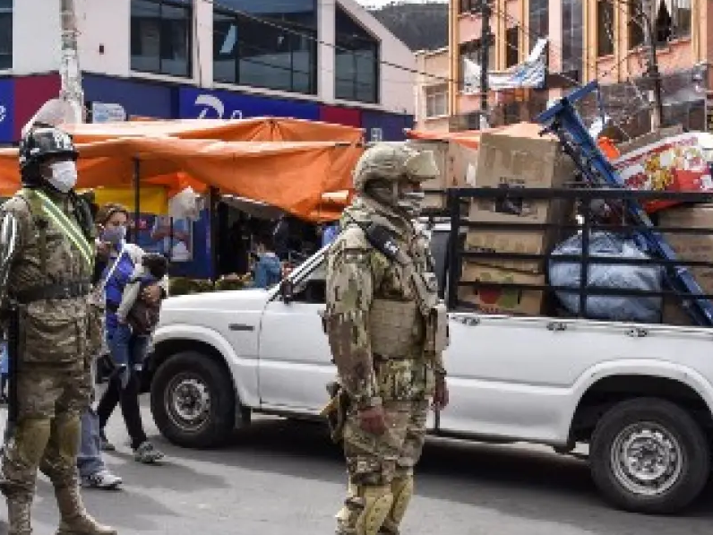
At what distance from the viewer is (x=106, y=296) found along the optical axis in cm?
770

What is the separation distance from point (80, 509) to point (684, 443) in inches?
137

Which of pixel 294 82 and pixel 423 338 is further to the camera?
pixel 294 82

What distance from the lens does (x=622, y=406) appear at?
6.71 meters

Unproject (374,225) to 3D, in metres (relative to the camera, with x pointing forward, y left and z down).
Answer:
(4.50, -0.07, -0.17)

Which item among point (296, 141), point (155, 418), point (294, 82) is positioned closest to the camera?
point (155, 418)

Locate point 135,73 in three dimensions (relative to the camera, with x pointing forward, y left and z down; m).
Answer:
(27.12, 5.38, -4.72)

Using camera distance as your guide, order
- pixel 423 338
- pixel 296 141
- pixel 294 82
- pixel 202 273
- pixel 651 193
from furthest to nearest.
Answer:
pixel 294 82 > pixel 202 273 > pixel 296 141 > pixel 651 193 > pixel 423 338

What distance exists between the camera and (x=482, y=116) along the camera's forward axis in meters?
29.8

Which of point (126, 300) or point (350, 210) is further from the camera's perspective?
point (126, 300)

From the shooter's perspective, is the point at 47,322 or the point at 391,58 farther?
the point at 391,58

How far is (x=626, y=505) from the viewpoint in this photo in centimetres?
664

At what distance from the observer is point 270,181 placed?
33.6 ft

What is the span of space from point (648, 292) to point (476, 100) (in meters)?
38.0

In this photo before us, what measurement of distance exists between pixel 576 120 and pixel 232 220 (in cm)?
1349

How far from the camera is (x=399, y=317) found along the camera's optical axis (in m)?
4.51

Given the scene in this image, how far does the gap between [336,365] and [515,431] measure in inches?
111

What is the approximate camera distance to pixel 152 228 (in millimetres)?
18136

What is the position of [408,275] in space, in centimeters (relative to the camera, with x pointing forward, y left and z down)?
(454, -21, 3)

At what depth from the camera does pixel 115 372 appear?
7735 mm

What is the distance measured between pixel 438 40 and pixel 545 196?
5237 centimetres

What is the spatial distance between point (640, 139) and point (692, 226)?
874 mm

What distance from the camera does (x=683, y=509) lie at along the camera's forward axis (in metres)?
6.61
